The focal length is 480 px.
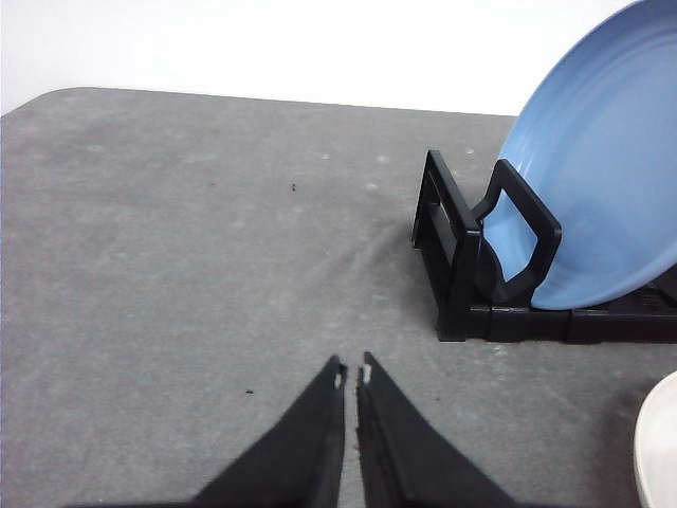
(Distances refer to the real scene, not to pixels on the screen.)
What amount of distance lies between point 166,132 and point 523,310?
1.458 feet

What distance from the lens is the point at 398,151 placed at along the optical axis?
56.0 cm

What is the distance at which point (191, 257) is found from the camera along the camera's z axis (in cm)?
35.4

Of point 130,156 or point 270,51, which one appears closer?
point 130,156

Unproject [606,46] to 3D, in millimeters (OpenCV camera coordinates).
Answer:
(167, -136, 318)

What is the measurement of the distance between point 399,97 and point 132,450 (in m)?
0.582

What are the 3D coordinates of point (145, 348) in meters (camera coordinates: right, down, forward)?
(-0.118, 0.055, 0.277)

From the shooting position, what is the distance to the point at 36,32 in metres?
0.627

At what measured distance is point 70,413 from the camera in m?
0.238

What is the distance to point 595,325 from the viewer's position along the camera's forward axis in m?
0.297

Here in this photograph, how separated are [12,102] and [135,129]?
10.47 inches

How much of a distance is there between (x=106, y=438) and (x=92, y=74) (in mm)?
594

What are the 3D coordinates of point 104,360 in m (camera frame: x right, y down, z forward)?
(-0.137, 0.059, 0.267)

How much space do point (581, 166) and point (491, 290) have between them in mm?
114

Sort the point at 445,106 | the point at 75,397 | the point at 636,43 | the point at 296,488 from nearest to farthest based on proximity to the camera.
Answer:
the point at 296,488 < the point at 75,397 < the point at 636,43 < the point at 445,106

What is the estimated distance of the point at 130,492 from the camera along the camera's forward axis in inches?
8.15

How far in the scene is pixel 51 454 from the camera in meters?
0.219

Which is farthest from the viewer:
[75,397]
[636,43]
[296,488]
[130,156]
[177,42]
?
[177,42]

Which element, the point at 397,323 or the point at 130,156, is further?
the point at 130,156

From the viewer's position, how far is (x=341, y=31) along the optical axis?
0.634 m

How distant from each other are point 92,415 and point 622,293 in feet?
0.891

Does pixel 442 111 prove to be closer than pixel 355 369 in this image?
No

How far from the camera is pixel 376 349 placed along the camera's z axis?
0.945 ft
